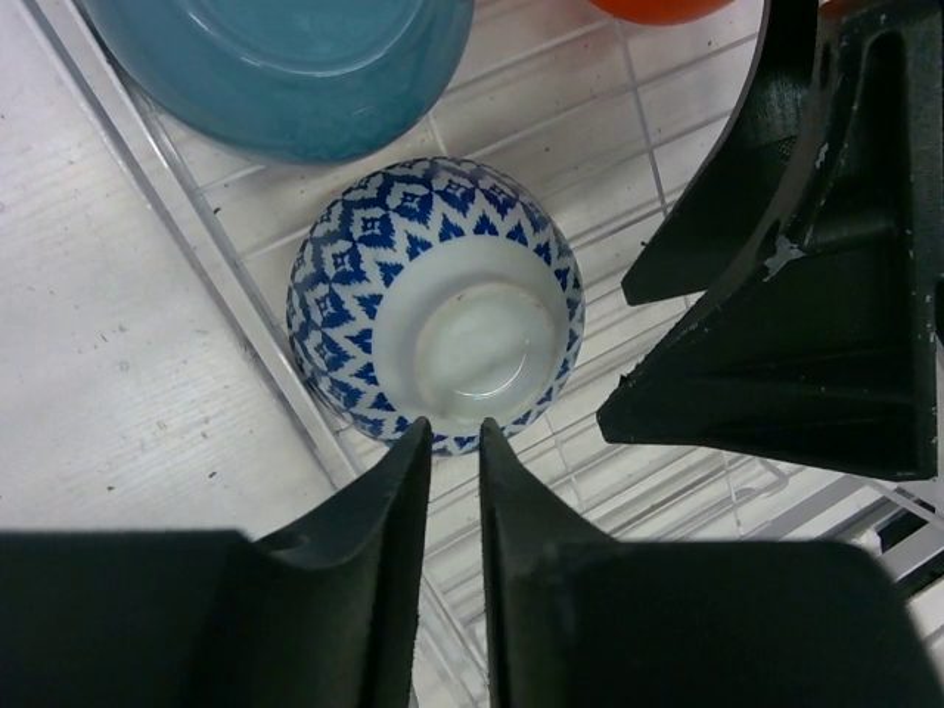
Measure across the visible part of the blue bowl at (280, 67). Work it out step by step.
Actual size ≈ 8.6 cm
Edges: (136, 81), (449, 81)
Size in the image = 449 - 136 = 313 px
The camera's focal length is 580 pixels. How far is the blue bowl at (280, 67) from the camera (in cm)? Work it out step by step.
Depth = focal length · actual size / size in the image = 580 · 8.6 / 313 = 15.9 cm
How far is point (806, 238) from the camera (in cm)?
10.8
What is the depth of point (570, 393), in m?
0.323
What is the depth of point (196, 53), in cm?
14.4
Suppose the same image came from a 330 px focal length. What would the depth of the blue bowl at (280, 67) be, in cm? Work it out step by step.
Depth = focal length · actual size / size in the image = 330 · 8.6 / 313 = 9.1 cm
